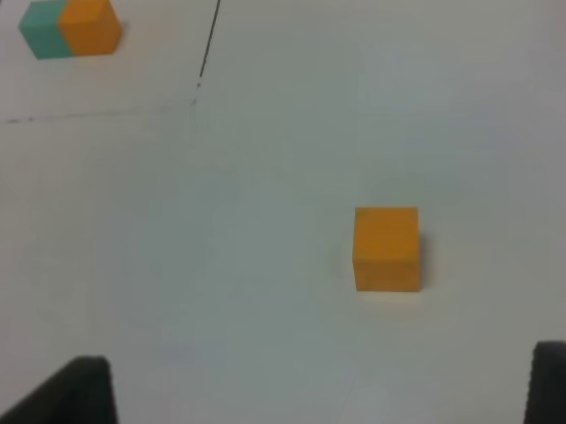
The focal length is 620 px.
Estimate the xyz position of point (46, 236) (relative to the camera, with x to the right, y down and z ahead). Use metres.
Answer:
(-0.176, 0.018, 0.471)

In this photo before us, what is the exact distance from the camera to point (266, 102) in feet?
1.746

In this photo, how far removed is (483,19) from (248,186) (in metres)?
0.270

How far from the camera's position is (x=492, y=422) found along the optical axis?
0.336 metres

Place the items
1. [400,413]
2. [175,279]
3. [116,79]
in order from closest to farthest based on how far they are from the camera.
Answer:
[400,413]
[175,279]
[116,79]

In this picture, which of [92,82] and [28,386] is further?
[92,82]

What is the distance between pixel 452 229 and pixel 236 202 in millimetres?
157

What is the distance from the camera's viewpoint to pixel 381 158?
47.1 cm

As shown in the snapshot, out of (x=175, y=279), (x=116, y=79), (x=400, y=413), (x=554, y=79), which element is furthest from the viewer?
(x=116, y=79)

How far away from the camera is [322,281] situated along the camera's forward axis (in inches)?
16.11

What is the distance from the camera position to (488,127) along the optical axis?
0.476m

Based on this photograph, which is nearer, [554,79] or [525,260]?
[525,260]

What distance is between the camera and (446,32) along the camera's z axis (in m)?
0.556

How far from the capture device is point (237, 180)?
47.9 centimetres

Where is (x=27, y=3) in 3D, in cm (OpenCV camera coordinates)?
(-27.7, -22.6, 69.1)

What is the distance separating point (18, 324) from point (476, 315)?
11.73 inches

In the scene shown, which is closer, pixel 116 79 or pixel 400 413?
pixel 400 413

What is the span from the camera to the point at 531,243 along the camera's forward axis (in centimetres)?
40.4

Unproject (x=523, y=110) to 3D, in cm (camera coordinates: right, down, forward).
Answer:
(18.5, -7.8, 48.1)

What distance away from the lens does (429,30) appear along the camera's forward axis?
562 mm

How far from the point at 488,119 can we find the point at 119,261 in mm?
297

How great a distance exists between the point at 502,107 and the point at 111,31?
0.369 metres

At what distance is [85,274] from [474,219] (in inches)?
10.71
